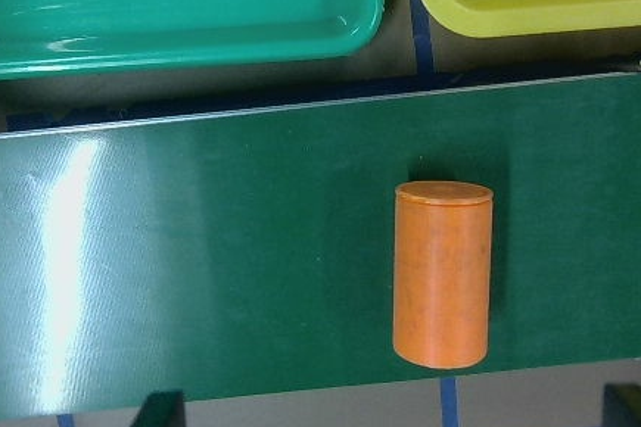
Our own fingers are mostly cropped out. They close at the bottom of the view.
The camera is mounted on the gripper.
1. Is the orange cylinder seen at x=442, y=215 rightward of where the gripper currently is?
Yes
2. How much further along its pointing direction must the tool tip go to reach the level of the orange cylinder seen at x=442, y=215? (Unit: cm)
15.0 cm along the approach axis.
